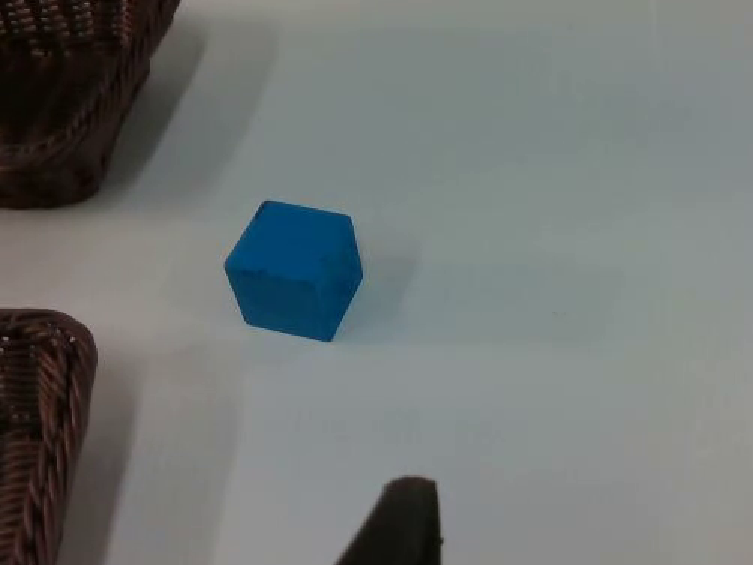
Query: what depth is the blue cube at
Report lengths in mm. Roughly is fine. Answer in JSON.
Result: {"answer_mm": 448}
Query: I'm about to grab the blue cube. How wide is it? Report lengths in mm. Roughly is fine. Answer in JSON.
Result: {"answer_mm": 72}
